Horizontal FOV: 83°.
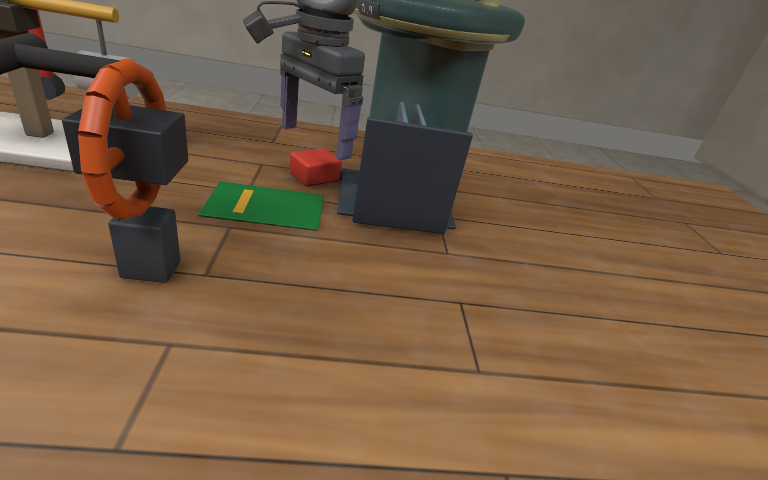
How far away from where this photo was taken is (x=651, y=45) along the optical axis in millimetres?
4301

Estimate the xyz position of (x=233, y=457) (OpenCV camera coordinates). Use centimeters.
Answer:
(-9.8, 14.2, 28.4)

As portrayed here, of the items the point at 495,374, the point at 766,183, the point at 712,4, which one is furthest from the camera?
the point at 712,4

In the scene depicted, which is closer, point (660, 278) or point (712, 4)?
point (660, 278)

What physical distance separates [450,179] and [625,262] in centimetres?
27.6

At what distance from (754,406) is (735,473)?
0.10 meters

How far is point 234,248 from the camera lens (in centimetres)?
46.9

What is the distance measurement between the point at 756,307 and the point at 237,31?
452.8cm

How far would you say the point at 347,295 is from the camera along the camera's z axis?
0.44 metres

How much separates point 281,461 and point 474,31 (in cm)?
88.1

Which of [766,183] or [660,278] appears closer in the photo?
[660,278]

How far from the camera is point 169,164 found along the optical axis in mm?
343

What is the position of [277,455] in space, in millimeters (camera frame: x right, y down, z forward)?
(-71, 144, 290)

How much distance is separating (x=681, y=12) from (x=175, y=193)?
5202 mm

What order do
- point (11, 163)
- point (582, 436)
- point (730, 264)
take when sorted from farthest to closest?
point (730, 264), point (11, 163), point (582, 436)

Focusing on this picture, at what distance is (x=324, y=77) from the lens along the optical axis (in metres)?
0.53

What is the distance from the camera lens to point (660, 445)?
347 mm

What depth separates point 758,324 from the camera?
514mm

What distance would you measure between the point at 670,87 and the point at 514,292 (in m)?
5.21

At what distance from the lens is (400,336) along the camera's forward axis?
40.0cm

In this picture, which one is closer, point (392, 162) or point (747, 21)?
point (392, 162)

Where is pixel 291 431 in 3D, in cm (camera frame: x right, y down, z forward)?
(-6.5, 13.5, 30.5)

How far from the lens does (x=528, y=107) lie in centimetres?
460.3
